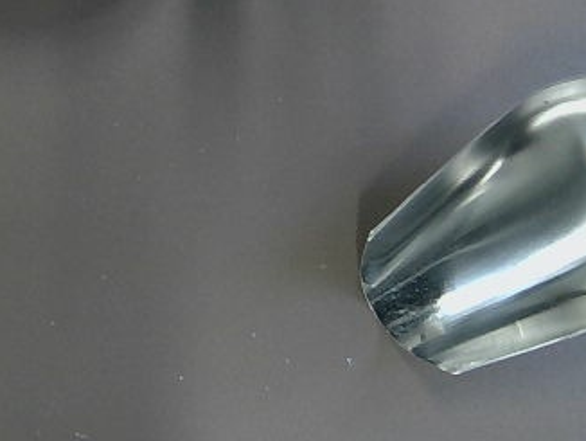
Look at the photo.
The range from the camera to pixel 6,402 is 363 mm.
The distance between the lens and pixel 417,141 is 380 mm.
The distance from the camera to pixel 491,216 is 359 mm.
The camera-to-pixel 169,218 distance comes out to 371 mm.
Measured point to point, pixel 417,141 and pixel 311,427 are 136 mm apart.
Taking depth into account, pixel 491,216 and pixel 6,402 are 227 mm apart.
